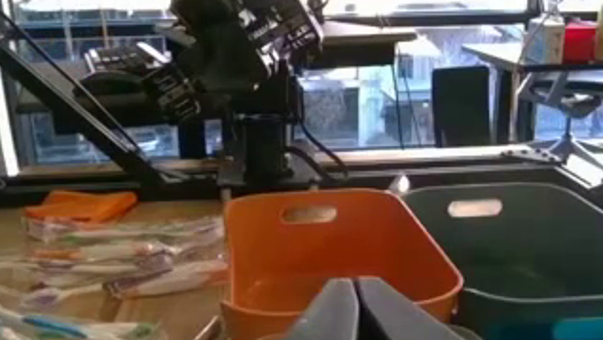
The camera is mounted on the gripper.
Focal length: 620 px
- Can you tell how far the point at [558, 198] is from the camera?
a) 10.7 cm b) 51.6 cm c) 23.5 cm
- b)
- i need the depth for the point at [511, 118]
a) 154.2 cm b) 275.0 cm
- b)
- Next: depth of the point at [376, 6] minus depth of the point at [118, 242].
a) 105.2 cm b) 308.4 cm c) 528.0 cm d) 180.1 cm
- b)
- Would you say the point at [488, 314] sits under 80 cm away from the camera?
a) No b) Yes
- b)
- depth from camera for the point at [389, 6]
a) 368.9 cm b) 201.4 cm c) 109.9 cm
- a)
